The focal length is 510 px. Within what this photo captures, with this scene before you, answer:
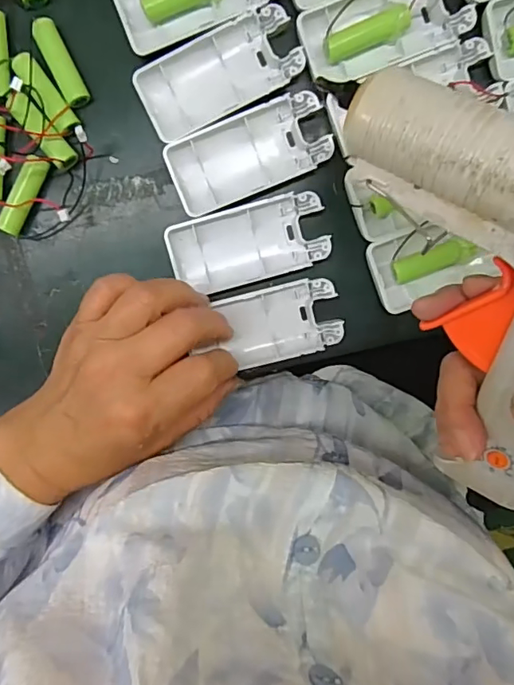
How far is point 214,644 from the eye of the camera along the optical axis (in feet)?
0.665

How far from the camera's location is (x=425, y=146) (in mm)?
201

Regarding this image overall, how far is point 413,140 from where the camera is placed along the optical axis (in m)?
0.203

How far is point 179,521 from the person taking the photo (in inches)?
9.63

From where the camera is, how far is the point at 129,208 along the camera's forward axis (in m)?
0.315

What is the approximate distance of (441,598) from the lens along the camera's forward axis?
23.1 centimetres

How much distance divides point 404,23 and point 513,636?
0.306 meters

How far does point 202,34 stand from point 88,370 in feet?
0.660

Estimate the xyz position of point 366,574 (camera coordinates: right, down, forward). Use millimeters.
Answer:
(51, 108, 248)

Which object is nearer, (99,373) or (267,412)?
(99,373)

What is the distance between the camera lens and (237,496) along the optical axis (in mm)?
253

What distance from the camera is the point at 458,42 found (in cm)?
28.5

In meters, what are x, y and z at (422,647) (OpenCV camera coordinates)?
(0.069, 0.128, 0.225)

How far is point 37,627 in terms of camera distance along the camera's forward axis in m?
0.207

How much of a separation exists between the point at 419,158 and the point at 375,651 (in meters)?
0.203

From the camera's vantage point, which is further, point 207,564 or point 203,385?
point 203,385

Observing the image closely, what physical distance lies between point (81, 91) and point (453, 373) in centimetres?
26.3

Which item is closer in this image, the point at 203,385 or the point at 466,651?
the point at 466,651

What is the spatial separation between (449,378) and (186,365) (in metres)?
0.134

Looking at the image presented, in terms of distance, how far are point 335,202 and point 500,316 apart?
4.89 inches

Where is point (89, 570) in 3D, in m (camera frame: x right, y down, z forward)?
(-0.074, 0.100, 0.229)

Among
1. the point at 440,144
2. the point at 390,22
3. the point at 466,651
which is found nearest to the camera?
the point at 440,144

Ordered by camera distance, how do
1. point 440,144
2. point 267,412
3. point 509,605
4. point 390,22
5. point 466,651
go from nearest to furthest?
1. point 440,144
2. point 466,651
3. point 509,605
4. point 390,22
5. point 267,412
